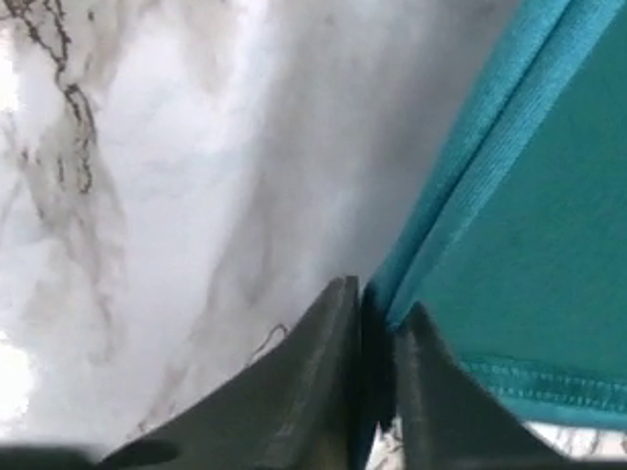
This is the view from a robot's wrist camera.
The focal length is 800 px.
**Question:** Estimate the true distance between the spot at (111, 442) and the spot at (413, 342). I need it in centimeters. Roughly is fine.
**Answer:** 9 cm.

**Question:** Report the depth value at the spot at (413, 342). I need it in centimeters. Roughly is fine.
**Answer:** 12 cm.

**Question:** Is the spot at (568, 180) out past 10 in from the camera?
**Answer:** No.

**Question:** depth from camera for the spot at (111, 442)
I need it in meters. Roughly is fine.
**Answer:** 0.18 m.

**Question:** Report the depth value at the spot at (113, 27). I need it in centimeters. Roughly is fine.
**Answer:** 16 cm.

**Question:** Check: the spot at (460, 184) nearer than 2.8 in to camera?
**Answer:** No.

